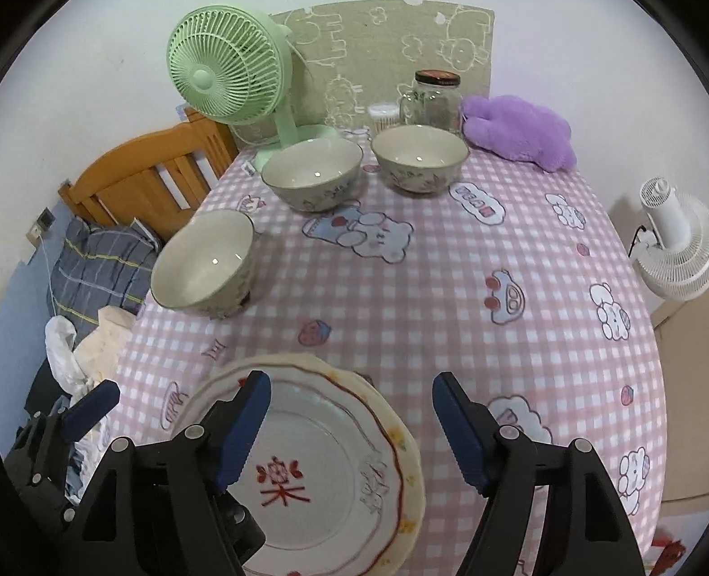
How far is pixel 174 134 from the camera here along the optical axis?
0.497 m

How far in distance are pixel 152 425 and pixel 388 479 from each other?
0.258m

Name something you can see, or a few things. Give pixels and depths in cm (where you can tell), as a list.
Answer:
- glass jar (432, 101)
- purple plush (519, 130): 35.8 cm
- large bowl (204, 266): 29.0 cm
- cream plate (409, 450): 15.8 cm
- green fan (236, 80): 25.5 cm
- pink checked cloth (443, 288): 27.4 cm

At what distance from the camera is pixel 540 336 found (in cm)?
23.1

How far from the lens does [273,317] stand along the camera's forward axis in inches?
10.95

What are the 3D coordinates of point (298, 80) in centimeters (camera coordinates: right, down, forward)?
(-10.9, -41.5, 42.9)

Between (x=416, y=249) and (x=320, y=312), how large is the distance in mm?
128

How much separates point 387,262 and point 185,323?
247 mm

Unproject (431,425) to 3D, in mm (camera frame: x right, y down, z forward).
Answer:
(63, 112, 202)

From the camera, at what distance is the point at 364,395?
0.178 meters

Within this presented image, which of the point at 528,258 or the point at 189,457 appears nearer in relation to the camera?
the point at 189,457

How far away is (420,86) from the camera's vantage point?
343 millimetres

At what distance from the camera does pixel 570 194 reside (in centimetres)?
34.9

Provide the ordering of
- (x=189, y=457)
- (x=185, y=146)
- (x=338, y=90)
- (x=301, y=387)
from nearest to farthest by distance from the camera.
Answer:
(x=189, y=457)
(x=301, y=387)
(x=338, y=90)
(x=185, y=146)

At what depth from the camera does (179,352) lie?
26.6 cm

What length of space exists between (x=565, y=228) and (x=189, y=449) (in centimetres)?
44.9

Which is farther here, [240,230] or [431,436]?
[240,230]

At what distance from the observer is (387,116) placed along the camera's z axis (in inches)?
15.35
